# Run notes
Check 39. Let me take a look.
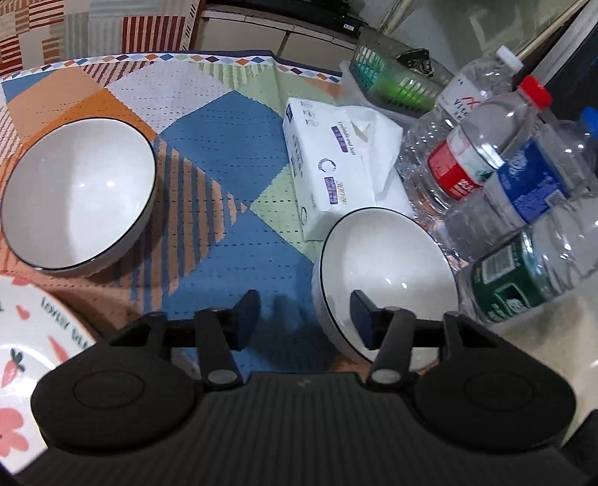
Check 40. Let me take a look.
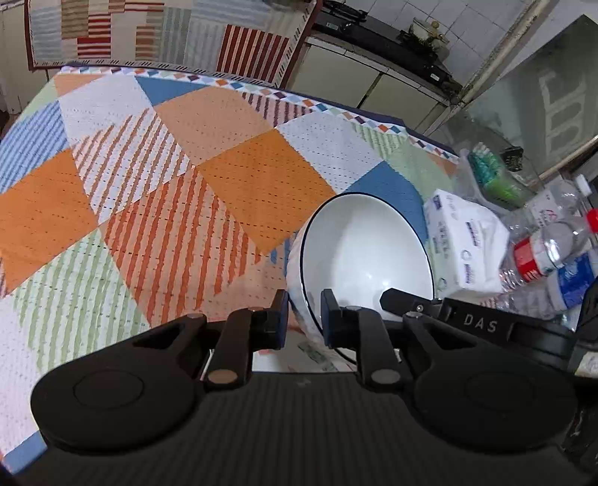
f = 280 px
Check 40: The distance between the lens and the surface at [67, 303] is 17.2 centimeters.
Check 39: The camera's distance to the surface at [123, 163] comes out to 16.7 centimeters.
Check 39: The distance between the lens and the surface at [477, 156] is 21.1 centimeters.
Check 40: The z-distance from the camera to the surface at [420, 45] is 101.6 centimeters.
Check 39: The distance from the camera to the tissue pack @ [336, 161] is 21.7 centimeters.
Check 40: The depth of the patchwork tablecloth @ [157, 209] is 24.4 centimeters.
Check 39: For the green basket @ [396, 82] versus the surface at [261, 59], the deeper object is the surface at [261, 59].
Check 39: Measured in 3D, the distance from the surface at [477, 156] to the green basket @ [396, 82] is 13.1 centimeters.
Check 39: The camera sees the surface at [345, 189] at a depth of 20.9 centimeters.
